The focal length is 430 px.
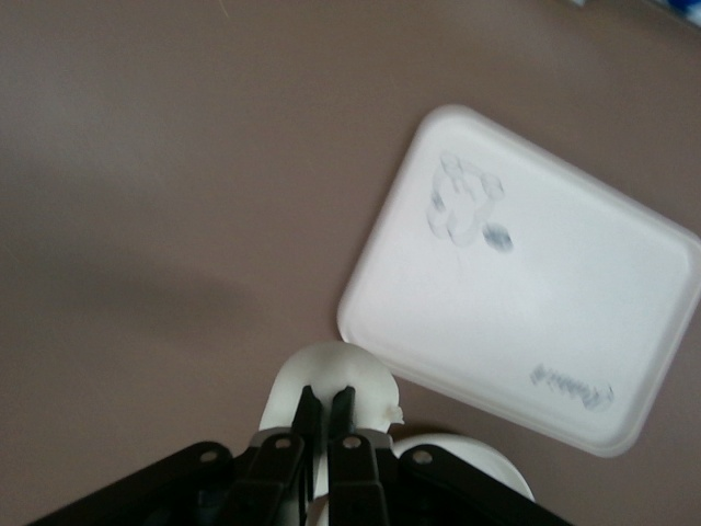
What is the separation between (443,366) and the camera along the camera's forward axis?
365mm

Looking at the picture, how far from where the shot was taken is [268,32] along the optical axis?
327 mm

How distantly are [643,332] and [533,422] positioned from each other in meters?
0.136

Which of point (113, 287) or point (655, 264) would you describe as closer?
point (113, 287)

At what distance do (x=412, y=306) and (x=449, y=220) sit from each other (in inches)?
3.09

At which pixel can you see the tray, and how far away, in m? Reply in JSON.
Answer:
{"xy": [526, 274], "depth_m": 0.372}

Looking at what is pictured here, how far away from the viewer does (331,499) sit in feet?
0.300

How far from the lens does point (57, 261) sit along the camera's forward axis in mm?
315

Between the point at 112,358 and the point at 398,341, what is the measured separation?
0.743ft

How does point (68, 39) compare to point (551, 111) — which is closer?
point (68, 39)

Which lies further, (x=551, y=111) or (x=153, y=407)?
(x=551, y=111)

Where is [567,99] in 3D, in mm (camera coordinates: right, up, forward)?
(188, 148, 370)

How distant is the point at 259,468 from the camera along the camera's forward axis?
10.8 cm

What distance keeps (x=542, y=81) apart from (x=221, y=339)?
34.8 cm

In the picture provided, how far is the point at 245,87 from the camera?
0.327 meters

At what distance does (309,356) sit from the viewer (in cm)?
16.9

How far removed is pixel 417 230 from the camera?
1.159 feet

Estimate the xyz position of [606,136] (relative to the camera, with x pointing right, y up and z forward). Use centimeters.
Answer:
(22.7, 11.8, 37.9)

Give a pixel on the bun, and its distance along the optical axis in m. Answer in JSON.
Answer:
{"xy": [329, 374], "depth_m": 0.160}
